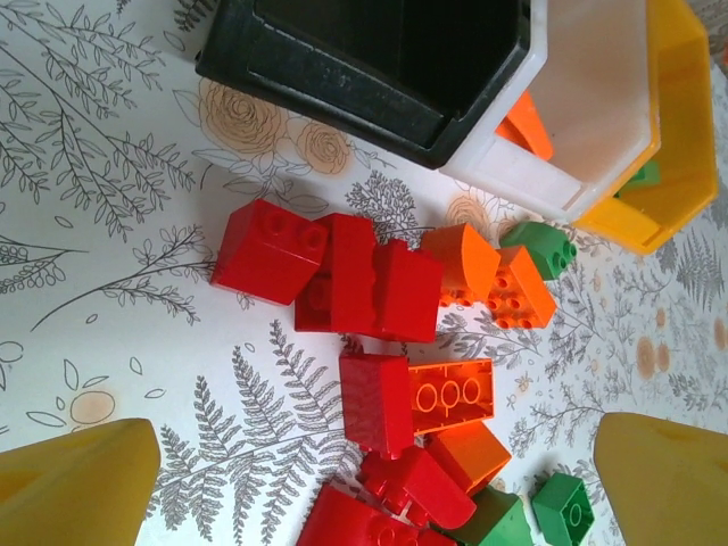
Centering the claw on the white bin at (592, 102) means moving it 14.1 cm to the right and 4.7 cm up.
From the fingertips, the distance to the orange-yellow bin at (683, 137) comes to 38.0 cm.
